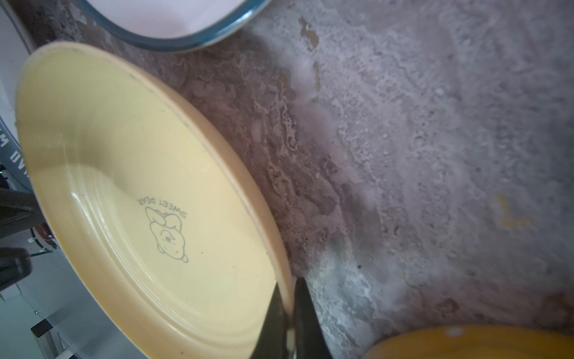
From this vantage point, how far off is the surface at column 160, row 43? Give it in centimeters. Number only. 8.6
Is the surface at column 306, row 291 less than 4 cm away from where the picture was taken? nope
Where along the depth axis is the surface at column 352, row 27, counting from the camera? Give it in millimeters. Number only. 74
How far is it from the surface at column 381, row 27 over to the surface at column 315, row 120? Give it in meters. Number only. 0.038
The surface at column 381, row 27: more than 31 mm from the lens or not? yep
